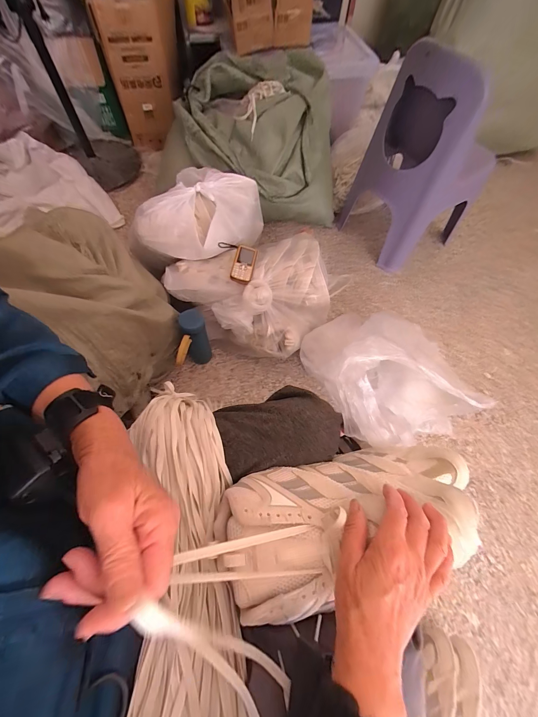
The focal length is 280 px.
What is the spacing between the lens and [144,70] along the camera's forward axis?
3.657 ft

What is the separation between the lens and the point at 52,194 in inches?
47.29

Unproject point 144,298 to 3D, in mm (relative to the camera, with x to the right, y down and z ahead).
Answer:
(-305, -147, 692)

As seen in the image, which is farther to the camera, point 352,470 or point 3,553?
point 352,470

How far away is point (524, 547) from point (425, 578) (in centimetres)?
74.9

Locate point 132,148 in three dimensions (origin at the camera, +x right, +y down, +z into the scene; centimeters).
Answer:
(-62.6, -96.9, 129.9)

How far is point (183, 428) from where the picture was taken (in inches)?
14.48

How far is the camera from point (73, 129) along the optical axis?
129.2 cm

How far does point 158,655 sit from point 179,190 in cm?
86.0

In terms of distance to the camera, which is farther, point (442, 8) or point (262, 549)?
point (442, 8)

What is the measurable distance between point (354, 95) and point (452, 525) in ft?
4.41

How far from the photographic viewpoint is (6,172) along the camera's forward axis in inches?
50.13

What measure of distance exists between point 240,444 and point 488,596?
0.79 metres

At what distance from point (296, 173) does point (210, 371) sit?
0.75 m

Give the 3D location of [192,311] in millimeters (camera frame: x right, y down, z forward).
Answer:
(-202, -123, 744)

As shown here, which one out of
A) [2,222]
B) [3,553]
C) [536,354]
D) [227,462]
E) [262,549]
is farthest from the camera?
[2,222]

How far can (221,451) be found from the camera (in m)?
0.37

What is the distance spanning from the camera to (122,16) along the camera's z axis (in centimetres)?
91.7

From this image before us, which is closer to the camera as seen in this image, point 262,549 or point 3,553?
point 3,553

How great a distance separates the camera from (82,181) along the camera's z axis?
3.874ft

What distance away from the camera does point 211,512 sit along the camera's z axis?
0.34 metres

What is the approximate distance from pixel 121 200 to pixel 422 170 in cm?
113.7

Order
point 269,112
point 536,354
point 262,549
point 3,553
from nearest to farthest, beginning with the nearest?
point 3,553 < point 262,549 < point 269,112 < point 536,354
